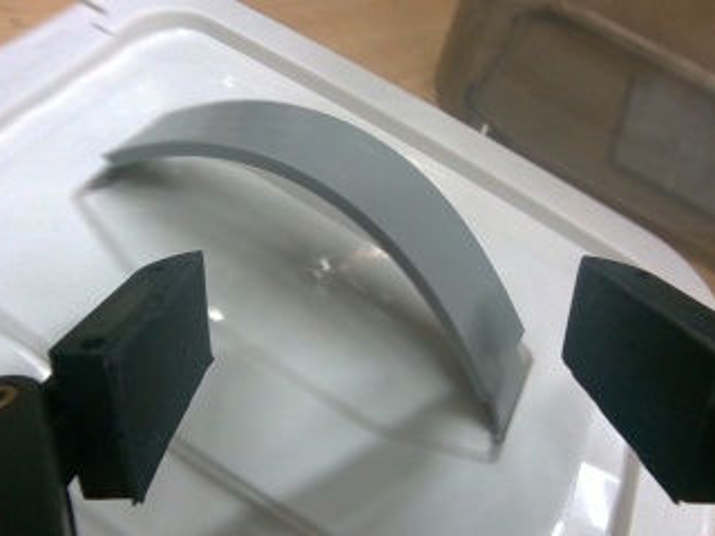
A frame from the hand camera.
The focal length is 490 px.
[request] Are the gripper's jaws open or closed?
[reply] Open
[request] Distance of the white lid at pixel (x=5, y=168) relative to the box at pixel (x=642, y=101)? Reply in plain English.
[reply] The white lid at pixel (x=5, y=168) lies at a distance from the box at pixel (x=642, y=101) of about 9.8 inches.
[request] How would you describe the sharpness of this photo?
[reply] The photo is somewhat soft and grainy, without crisp fine detail.
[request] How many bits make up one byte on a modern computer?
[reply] Eight bits
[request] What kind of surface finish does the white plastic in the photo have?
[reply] Smooth and glossy
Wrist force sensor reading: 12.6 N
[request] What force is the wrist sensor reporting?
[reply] 12.6 N
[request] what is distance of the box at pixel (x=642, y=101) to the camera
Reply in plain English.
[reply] The camera's distance to the box at pixel (x=642, y=101) comes out to 8.7 inches.
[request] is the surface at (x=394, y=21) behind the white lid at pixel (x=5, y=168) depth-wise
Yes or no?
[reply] yes
